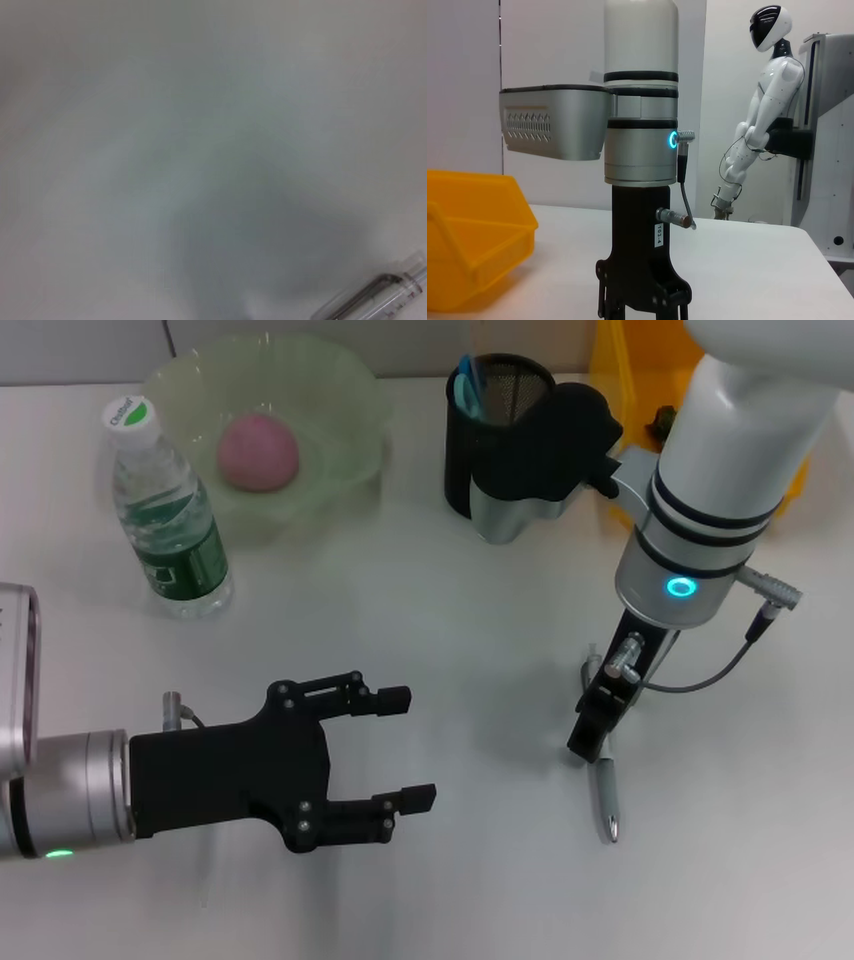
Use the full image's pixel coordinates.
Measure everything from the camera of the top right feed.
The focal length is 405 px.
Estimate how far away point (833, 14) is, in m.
2.337
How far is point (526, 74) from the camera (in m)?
0.813
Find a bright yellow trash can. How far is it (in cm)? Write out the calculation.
Pixel: (473, 233)
Endpoints: (482, 174), (482, 306)
Apparent size = 306 − 174 = 132 px
Physical size ≈ 16.5 cm
Distance from the camera = focal length × physical size ÷ apparent size = 405 × 16.5 ÷ 132 = 50.6 cm
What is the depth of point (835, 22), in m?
2.341
